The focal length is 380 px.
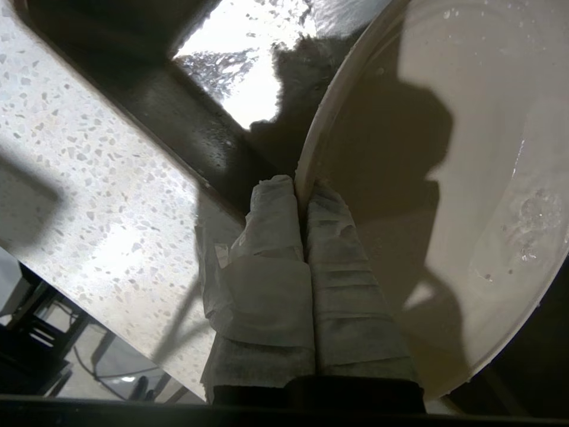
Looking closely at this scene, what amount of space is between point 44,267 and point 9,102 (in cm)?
8.2

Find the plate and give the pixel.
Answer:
[472,178]

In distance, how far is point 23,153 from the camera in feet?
0.57

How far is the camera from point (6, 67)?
0.17 meters

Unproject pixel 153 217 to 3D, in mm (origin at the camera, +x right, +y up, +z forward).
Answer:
(-64, -2, 181)

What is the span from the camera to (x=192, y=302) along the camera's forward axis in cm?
19.6

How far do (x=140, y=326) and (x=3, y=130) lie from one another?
11.8 centimetres

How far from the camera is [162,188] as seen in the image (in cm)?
17.7

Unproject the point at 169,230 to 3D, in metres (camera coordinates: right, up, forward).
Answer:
(-0.057, -0.008, 0.184)

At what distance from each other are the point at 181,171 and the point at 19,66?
88 millimetres

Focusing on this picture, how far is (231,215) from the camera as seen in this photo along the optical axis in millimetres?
181

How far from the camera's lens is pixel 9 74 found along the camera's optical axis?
0.548 ft

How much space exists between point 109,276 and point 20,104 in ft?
0.30

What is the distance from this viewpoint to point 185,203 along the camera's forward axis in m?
0.18

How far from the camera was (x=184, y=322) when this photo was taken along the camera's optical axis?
0.655 feet
